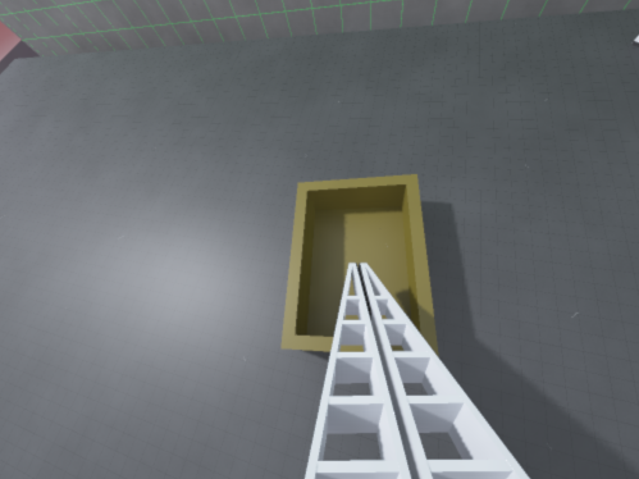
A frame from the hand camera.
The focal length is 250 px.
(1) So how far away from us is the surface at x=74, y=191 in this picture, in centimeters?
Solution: Around 24.9 cm
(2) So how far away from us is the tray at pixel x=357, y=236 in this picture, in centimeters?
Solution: Around 17.0 cm
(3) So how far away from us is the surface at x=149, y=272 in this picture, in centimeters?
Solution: Around 19.4 cm
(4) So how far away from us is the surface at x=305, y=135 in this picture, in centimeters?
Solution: Around 22.0 cm
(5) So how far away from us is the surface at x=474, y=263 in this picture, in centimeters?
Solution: Around 15.2 cm
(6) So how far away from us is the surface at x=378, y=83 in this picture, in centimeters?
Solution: Around 22.9 cm
